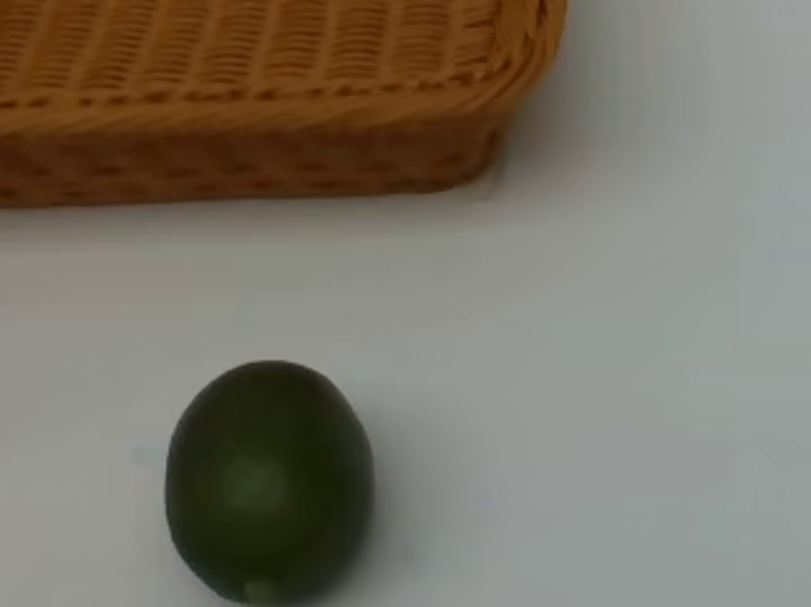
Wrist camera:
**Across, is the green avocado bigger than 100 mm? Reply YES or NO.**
NO

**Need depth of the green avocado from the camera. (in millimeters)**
about 408 mm

